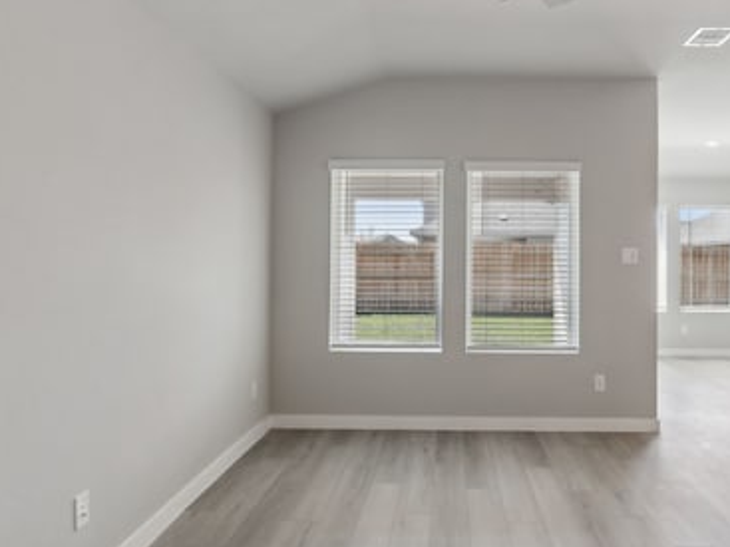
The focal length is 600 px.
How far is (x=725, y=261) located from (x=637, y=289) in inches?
180

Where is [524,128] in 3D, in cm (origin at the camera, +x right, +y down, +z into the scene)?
(124, -113, 450)

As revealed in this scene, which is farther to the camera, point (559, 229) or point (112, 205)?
point (559, 229)

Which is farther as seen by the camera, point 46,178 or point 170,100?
point 170,100

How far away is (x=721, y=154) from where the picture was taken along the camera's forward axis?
22.4 feet

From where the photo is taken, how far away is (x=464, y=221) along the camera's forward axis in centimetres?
461

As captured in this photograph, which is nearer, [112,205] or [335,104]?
[112,205]

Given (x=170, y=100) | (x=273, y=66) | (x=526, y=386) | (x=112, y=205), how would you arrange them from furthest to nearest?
(x=526, y=386), (x=273, y=66), (x=170, y=100), (x=112, y=205)

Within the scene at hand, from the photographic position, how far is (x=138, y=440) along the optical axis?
2927mm

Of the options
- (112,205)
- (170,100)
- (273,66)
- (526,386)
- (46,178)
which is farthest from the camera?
(526,386)

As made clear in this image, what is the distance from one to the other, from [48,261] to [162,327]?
0.91 metres

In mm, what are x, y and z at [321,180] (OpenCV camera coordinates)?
(-312, -733, 4755)

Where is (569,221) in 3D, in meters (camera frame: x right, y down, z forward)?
(1.61, -0.41, 4.52)

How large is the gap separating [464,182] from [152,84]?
242 cm

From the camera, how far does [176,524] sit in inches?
127

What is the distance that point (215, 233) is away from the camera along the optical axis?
376 centimetres

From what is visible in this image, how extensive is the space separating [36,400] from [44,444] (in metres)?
0.16

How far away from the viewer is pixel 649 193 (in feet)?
14.2

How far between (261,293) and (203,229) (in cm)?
111

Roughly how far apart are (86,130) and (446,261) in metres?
2.79

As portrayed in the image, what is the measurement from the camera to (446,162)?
15.2ft

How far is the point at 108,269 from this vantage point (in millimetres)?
2645

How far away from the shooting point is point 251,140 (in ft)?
14.2
